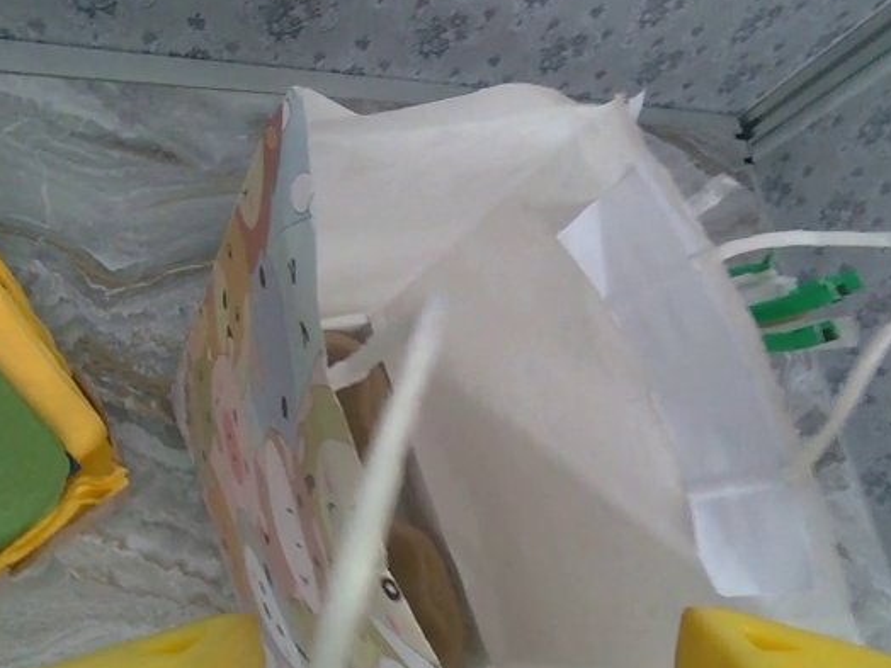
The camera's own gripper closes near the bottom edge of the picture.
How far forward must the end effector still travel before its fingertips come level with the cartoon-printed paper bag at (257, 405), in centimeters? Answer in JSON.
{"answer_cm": 10.6}

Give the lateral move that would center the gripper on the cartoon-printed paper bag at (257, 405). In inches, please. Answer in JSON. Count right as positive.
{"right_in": -2.4}

